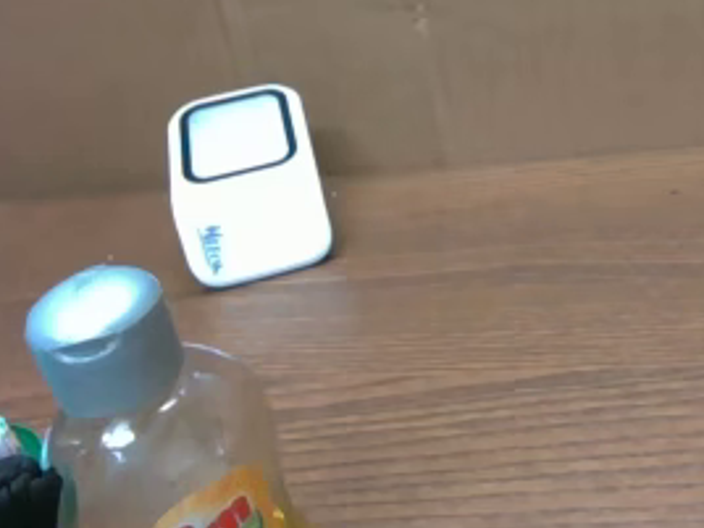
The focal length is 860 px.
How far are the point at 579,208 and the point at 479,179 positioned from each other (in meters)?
0.095

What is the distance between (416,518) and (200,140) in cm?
31.4

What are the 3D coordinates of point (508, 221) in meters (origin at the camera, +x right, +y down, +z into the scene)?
(0.102, -0.027, 0.548)

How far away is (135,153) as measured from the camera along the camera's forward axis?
2.428ft

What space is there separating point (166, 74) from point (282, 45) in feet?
0.335

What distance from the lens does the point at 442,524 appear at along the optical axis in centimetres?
34.3

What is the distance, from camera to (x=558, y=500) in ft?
1.105

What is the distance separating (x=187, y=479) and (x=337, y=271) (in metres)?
0.325

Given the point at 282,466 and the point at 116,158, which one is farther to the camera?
the point at 116,158

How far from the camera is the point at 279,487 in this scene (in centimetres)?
25.5

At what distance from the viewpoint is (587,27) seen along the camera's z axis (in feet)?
1.850

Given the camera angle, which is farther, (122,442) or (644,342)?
(644,342)

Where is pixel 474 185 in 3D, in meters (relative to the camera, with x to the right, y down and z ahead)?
(0.089, -0.057, 0.608)

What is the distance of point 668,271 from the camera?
17.86 inches

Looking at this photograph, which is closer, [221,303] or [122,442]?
[122,442]

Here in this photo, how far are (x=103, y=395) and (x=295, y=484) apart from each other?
0.187m

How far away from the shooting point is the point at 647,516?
1.037ft

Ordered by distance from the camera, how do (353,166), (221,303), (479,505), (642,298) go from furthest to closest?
(353,166)
(221,303)
(642,298)
(479,505)

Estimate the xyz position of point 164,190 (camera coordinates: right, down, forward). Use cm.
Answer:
(-15.0, -6.2, 73.9)

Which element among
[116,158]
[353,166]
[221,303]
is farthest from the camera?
[116,158]

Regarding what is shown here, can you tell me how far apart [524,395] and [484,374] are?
0.027m

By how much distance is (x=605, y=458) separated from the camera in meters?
0.349

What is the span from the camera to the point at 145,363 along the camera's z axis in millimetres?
216
